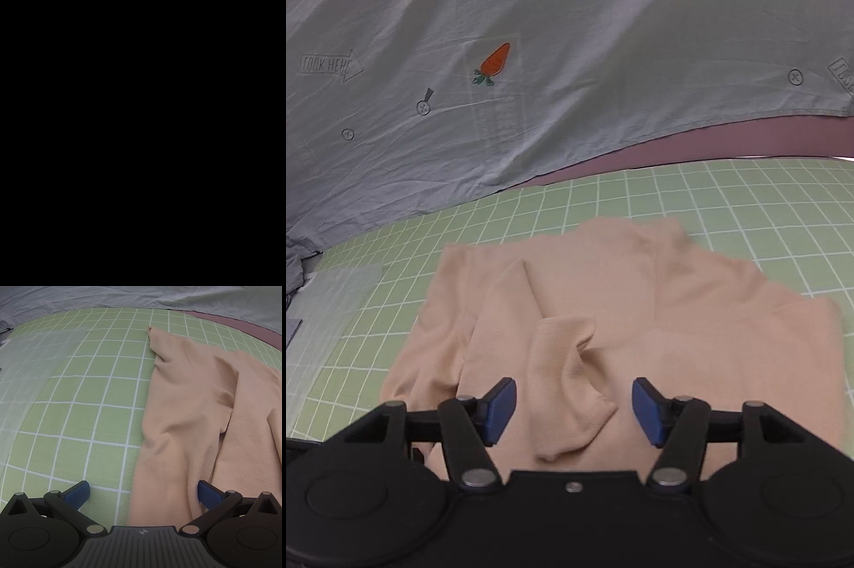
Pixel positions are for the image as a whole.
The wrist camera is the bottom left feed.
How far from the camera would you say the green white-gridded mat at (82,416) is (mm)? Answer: about 181 millimeters
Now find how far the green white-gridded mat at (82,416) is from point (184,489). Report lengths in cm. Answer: about 13.5 centimeters
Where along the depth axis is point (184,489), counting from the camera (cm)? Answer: about 13.6 centimeters
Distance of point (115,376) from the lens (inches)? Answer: about 8.3 inches
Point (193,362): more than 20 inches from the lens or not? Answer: no
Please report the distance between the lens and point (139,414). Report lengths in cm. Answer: about 18.3 centimeters
